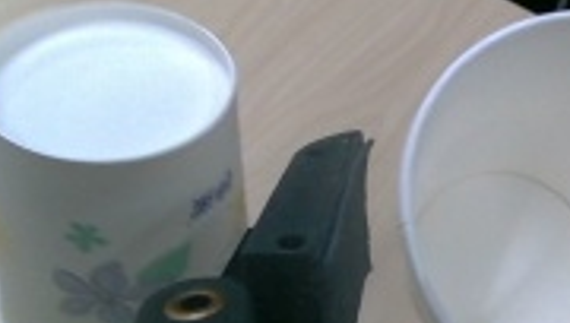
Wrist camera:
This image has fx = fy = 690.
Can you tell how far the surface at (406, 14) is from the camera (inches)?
In this image, the depth of the surface at (406, 14) is roughly 19.6 inches.

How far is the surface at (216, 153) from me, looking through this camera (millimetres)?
Seen from the camera, the surface at (216, 153) lies at a depth of 160 millimetres.

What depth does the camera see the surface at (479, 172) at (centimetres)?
From where the picture was taken, the surface at (479, 172) is about 14.4 centimetres away.

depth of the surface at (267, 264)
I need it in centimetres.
The camera sees the surface at (267, 264) at a depth of 7.6 centimetres.

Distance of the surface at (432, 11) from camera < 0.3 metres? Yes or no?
No.

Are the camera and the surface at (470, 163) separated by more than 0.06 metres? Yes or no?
Yes.

